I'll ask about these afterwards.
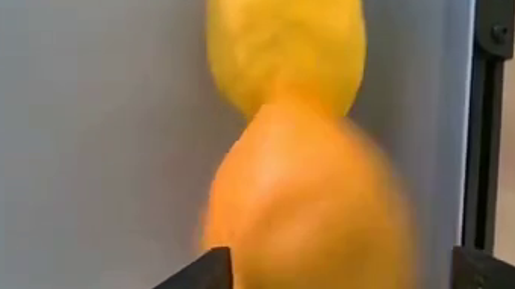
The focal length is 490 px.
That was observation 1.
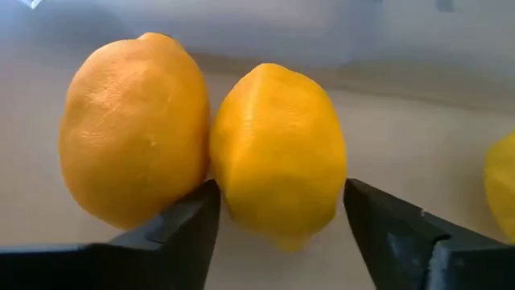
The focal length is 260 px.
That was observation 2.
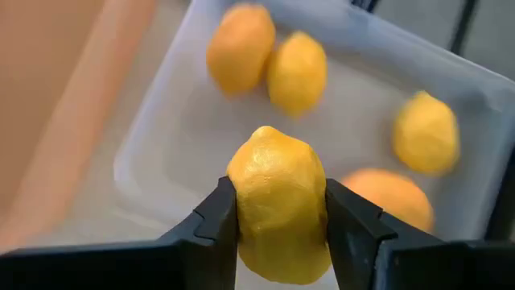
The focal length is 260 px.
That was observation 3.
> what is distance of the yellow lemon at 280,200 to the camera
8.9 cm.
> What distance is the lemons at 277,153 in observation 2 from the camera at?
8.3 cm.
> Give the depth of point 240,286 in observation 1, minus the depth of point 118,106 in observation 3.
-11.4 cm.
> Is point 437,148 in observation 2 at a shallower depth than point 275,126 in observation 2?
No.
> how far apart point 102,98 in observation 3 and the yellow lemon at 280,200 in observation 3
22.1 cm.
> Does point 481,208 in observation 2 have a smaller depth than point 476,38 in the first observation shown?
Yes.
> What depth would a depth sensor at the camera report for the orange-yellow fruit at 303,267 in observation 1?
12.3 cm.
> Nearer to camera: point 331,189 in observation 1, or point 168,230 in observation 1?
Point 331,189 in observation 1.
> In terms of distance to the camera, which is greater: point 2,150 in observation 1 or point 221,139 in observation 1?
Point 221,139 in observation 1.
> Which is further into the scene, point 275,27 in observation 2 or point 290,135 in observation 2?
Point 275,27 in observation 2.
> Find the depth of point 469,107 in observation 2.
13.7 cm.
